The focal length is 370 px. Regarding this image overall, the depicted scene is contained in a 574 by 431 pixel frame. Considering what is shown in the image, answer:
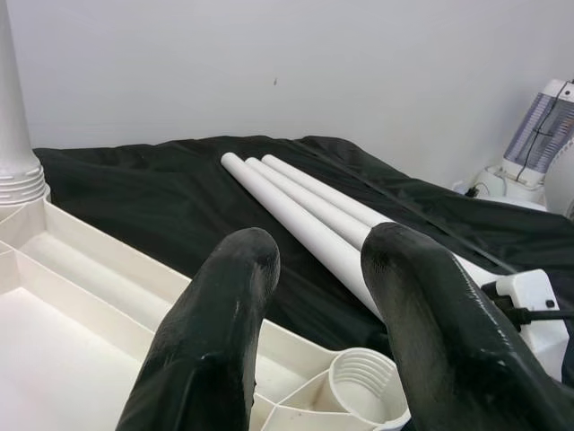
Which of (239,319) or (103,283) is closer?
(239,319)

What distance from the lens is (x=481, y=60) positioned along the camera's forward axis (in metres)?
0.924

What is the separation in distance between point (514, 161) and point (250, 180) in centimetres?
89.4

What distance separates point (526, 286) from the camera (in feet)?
0.815

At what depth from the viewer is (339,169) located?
0.702m

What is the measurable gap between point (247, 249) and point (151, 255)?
0.307 meters

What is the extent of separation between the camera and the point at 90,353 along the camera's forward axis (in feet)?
0.790

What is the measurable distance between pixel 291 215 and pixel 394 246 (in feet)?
1.250

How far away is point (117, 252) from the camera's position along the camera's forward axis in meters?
0.311

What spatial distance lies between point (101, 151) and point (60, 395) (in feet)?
1.071

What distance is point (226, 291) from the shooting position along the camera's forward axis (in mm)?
67

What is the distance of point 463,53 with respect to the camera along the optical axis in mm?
881

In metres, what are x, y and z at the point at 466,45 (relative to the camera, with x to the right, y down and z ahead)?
(0.432, -0.406, 0.873)

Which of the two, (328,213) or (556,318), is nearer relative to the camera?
(556,318)

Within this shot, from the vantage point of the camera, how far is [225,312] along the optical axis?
2.48 inches

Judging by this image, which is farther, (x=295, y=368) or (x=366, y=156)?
(x=366, y=156)

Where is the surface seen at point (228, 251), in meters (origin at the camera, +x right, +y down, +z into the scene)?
(-0.013, 0.009, 0.082)
